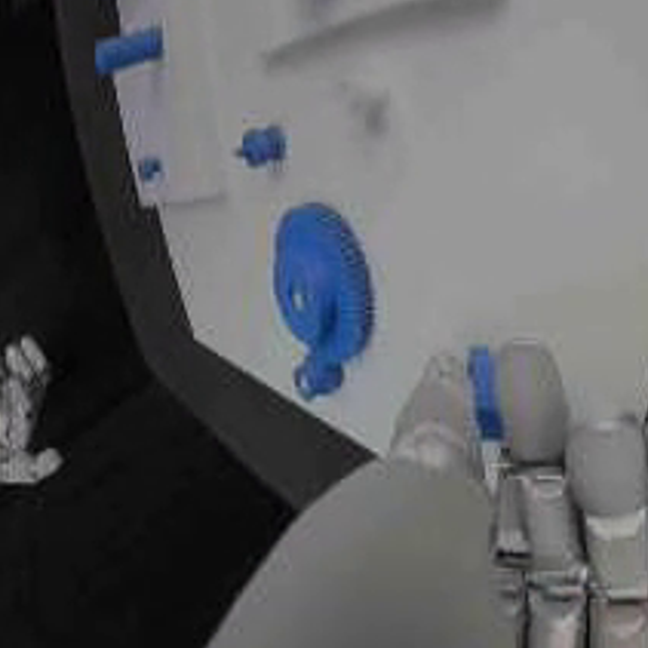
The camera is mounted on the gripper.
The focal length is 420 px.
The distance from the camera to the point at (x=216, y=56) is 0.22 meters.
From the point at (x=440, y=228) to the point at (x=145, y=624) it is 0.79 meters.
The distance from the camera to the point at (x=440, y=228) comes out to 0.15 meters.
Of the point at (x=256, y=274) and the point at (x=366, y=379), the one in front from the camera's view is the point at (x=366, y=379).
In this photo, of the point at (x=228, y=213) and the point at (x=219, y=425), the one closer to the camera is the point at (x=228, y=213).
